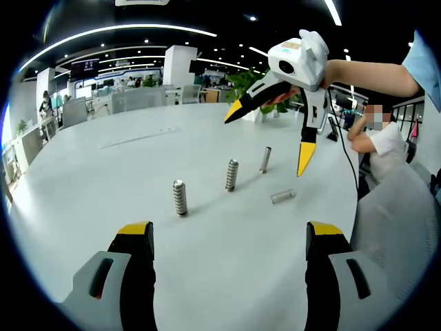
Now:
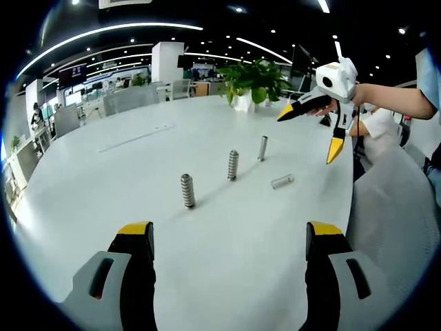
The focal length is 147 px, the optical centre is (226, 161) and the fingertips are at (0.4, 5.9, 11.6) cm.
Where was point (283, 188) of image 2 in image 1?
[283, 202]
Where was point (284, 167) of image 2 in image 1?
[285, 181]
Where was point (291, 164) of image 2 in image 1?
[293, 179]
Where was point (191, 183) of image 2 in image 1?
[184, 190]
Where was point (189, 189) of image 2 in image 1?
[182, 196]
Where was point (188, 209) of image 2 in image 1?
[180, 216]
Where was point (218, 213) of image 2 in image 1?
[211, 224]
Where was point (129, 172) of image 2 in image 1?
[126, 171]
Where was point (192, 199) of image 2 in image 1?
[184, 207]
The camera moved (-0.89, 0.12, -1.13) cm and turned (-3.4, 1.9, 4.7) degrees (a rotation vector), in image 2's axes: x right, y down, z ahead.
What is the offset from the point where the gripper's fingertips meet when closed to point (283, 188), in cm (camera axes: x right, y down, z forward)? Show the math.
Same point in image 1: (283, 202)
Lens distortion: small
Corrected for the turn = (283, 202) rotated by (3.4, -1.9, -4.7) degrees = (279, 188)
Parallax in x = 279 - 283 = -4 px, too small to triangulate
Depth by eye ~ 25.5 cm
Right of the camera ~ 10.5 cm
Down from the camera ~ 5.0 cm
From the fingertips = (right, down, depth) - fingertips = (10.5, 5.0, 25.5) - (0.4, 5.9, 11.6) = (10.1, -0.9, 13.9) cm
If I closed now, would that point be between the fingertips? no
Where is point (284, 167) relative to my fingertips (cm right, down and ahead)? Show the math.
Same point in image 1: (285, 181)
Lens distortion: small
Corrected for the turn = (285, 181) rotated by (3.4, -1.9, -4.7) degrees = (280, 167)
Parallax in x = 280 - 284 = -4 px, too small to triangulate
Depth by eye ~ 31.2 cm
Right of the camera ~ 13.0 cm
Down from the camera ~ 1.3 cm
From the fingertips = (right, down, depth) - fingertips = (13.0, 1.3, 31.2) - (0.4, 5.9, 11.6) = (12.6, -4.6, 19.6) cm
If I closed now, would that point be between the fingertips? no
